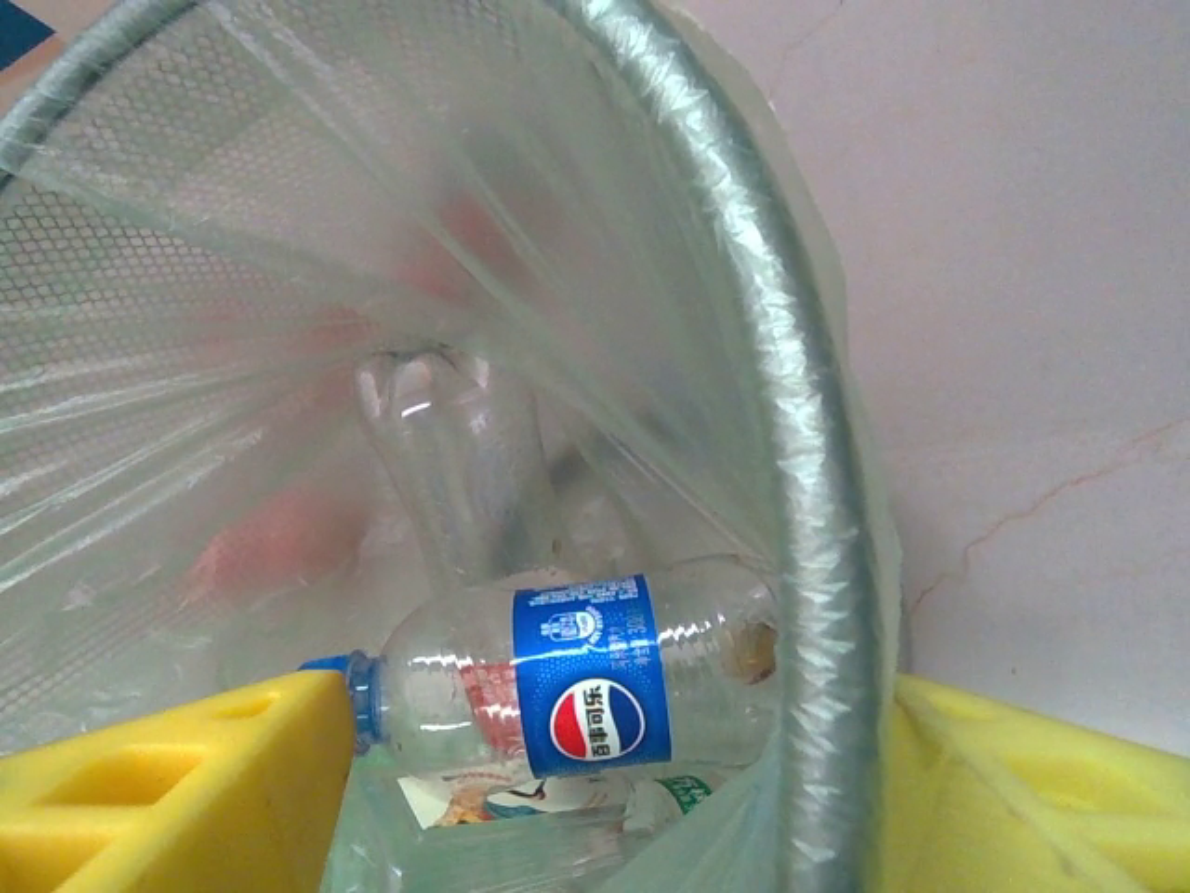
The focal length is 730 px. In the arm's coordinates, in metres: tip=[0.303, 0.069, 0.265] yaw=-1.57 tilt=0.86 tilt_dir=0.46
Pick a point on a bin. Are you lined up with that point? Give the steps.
Bin: at (804, 428)
Going straight down, the gripper lands at: (876, 674)
Offset right in the picture ≈ 0.033 m (measured in the arm's xy plane; from this camera angle, the point appears left of the landing spot)
Offset up in the picture ≈ 0.026 m
Picture right, in the arm's axes = (cos(yaw), sin(yaw)) = (cos(-1.57), sin(-1.57)) = (0.001, -1.000)
Picture up, in the arm's axes = (-sin(yaw), cos(yaw)) = (1.000, 0.001)
Move = offset right × picture right + offset up × picture up = 0.033 × (0.001, -1.000) + 0.026 × (1.000, 0.001) = (0.026, -0.033) m
Target = tip + move = (0.303, 0.069) + (0.026, -0.033) = (0.329, 0.036) m
Length of the move = √(0.026² + (-0.033)²) = 0.042 m
Lined up (within 0.02 m)? 0.042 ≥ 0.02, so no
